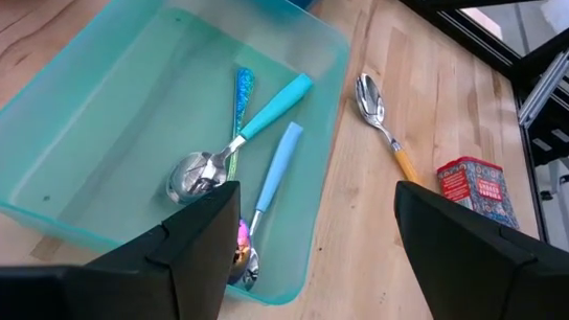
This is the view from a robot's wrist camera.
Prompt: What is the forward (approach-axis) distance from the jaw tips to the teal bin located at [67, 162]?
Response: Approximately 11.5 cm.

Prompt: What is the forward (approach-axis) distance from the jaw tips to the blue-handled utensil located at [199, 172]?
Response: Approximately 13.0 cm.

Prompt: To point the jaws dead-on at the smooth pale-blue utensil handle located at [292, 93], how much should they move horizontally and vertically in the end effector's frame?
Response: The gripper should go 0.8 cm to the left and 2.3 cm down.

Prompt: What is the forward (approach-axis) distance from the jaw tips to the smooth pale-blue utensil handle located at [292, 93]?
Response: Approximately 24.2 cm.

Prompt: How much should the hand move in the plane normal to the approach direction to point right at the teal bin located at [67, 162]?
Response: In the gripper's frame, pointing the fingers straight at the teal bin located at [67, 162] calls for a shift of 16.4 cm to the left and 4.2 cm down.

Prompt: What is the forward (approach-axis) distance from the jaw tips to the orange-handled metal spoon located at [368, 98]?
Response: Approximately 28.2 cm.

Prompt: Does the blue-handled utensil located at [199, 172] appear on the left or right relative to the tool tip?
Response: I'd say left.

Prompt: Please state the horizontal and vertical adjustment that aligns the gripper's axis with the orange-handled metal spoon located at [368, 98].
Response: In the gripper's frame, pointing the fingers straight at the orange-handled metal spoon located at [368, 98] calls for a shift of 7.9 cm to the right and 3.8 cm down.

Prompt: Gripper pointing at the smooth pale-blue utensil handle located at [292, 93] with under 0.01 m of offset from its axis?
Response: No

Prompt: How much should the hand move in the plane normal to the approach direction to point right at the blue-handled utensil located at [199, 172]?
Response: The alignment correction needed for the blue-handled utensil located at [199, 172] in gripper coordinates is 7.8 cm to the left and 5.6 cm down.

